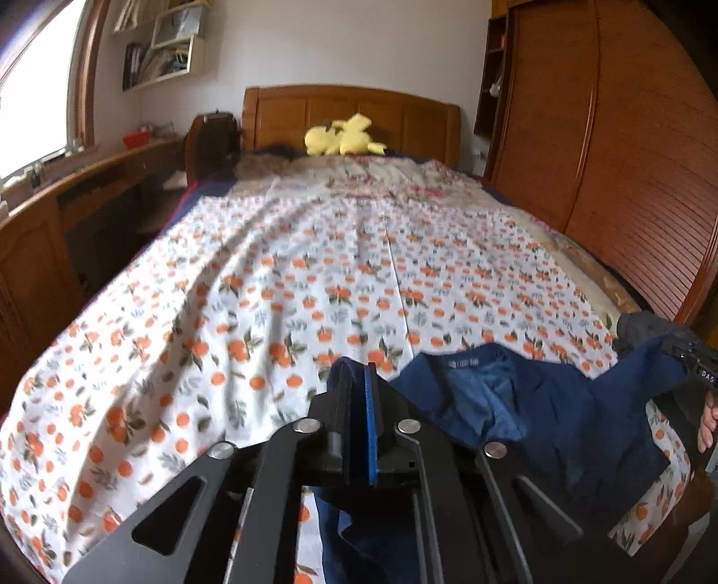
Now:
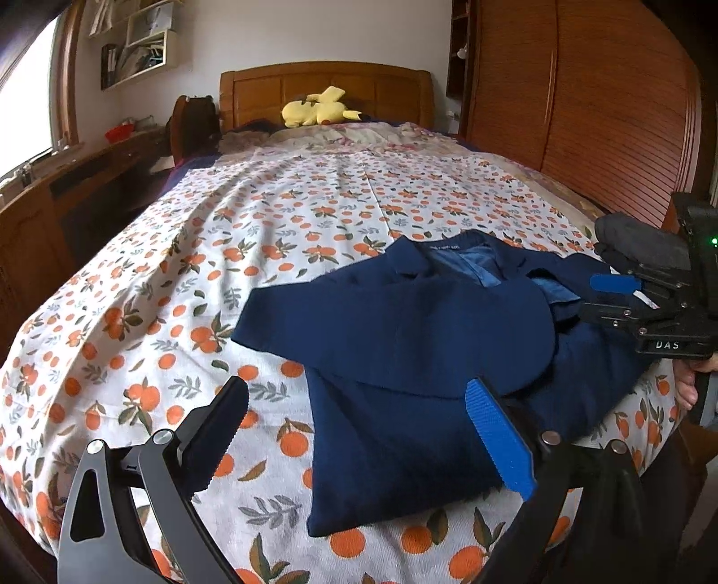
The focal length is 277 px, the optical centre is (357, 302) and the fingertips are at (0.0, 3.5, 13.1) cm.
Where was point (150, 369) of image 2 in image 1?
[160, 487]
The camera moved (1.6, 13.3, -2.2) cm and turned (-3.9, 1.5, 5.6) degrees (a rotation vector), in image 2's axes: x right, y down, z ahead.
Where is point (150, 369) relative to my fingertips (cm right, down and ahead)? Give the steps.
Same point in image 1: (160, 487)
Lens distortion: too large to triangulate
Estimated depth ≈ 21.3 cm
Right of the camera ≈ -20.8 cm
Down from the camera ≈ 6.7 cm
Offset = (right, down, depth) − fingertips = (-20.8, 6.7, 21.3) − (0.0, 3.5, 13.1) = (-20.8, 3.2, 8.2) cm
Would the fingertips close on that exact spot? no
